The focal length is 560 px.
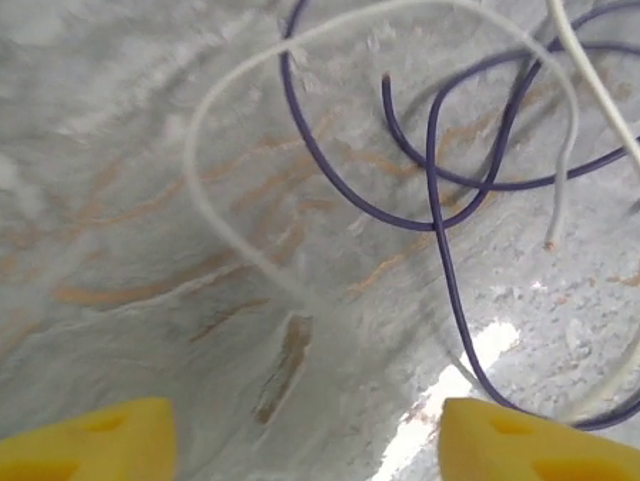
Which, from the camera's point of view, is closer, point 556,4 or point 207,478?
point 207,478

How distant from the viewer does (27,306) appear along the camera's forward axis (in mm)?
110

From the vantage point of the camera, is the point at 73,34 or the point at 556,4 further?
the point at 556,4

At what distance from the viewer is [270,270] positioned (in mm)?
120

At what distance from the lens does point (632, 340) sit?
0.454ft

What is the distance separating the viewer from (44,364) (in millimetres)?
110

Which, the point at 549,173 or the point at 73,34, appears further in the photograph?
the point at 549,173

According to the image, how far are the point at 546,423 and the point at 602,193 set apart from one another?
3.02 inches

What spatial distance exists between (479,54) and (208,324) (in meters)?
0.088

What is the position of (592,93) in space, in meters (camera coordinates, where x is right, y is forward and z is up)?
(0.067, 0.138, 0.036)

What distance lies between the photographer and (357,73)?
0.126 metres

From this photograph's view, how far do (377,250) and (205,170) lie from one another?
0.041 meters

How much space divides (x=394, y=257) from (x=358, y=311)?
0.014 m

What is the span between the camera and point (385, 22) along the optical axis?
12.7cm

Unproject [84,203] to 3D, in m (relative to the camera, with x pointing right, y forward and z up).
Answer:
(-0.048, 0.113, 0.008)

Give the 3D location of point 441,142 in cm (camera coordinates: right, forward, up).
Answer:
(2.8, 12.9, 2.3)

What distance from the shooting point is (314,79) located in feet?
0.405

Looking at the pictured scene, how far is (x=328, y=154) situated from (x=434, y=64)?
0.033 meters

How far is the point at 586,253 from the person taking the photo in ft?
0.448

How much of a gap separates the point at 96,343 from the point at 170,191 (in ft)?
0.113

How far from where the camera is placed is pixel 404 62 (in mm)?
128
